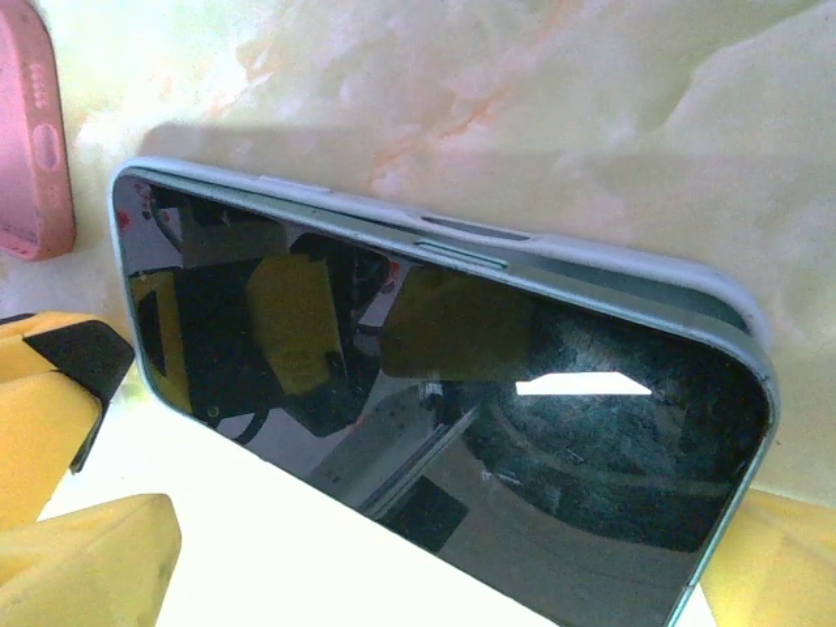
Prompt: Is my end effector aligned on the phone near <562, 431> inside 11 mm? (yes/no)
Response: no

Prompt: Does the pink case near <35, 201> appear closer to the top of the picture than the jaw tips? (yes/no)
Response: yes

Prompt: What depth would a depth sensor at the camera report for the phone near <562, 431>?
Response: approx. 91 mm

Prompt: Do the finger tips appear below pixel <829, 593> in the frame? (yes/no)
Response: no

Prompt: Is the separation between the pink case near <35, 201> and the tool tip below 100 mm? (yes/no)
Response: no

